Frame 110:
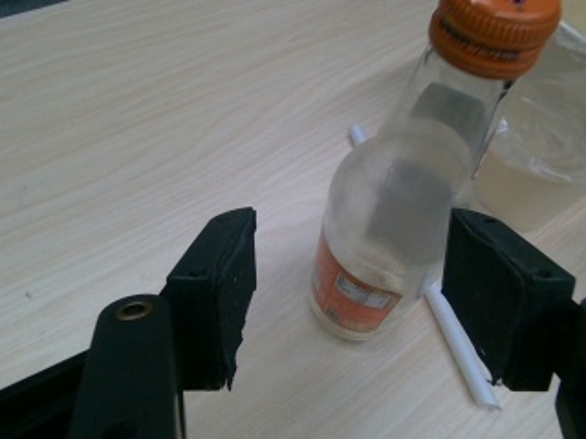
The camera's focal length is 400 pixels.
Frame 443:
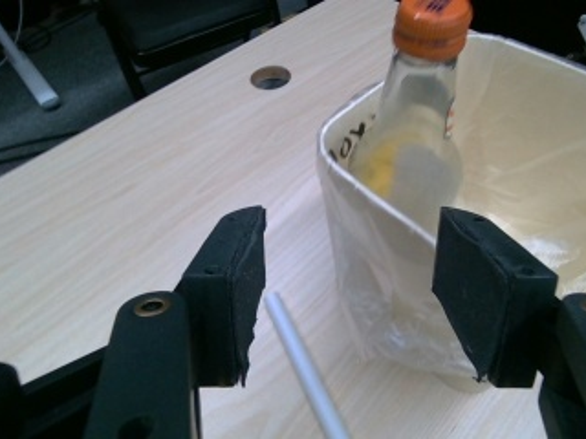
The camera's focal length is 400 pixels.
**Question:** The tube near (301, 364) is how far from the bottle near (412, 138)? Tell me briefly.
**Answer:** My estimate is 17.5 centimeters.

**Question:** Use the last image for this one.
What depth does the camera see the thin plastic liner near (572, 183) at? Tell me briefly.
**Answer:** 25.6 centimeters.

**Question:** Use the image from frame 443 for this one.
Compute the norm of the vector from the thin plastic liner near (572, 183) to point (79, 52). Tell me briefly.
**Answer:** About 201.8 centimeters apart.

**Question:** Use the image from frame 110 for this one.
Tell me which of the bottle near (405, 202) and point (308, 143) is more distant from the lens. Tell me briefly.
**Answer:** Point (308, 143) lies farther out.

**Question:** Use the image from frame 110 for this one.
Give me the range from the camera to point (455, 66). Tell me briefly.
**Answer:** Somewhere near 9.7 centimeters.

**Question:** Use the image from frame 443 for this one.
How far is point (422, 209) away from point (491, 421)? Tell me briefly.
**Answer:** approx 15.2 centimeters

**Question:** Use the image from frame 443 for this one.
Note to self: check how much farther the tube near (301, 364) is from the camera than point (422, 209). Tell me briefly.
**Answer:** My estimate is 6.9 centimeters.

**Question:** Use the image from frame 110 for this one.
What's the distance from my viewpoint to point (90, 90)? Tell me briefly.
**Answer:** Close to 35.6 centimeters.

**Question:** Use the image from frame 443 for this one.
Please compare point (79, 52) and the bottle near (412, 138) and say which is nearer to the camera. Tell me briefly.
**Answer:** The bottle near (412, 138) is in front.

